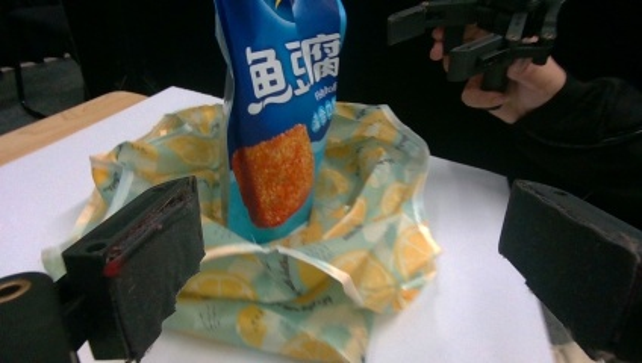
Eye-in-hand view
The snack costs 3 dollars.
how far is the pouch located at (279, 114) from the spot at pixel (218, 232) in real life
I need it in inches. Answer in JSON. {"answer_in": 3.4}
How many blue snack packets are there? There is one blue snack packet.
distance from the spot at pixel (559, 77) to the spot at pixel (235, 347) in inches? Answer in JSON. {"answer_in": 14.3}
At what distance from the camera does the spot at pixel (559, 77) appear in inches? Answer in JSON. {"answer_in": 12.2}
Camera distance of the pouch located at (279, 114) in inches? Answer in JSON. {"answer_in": 8.6}
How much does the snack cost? The snack costs 3 dollars.
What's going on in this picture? A blue snack packet stands on a white surface with a crumpled lemon-patterned bag, while black gripper jaws frame the scene and a hand holds a dark device in the background.
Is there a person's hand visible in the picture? Yes, a hand can be seen in the upper right, holding a dark device.
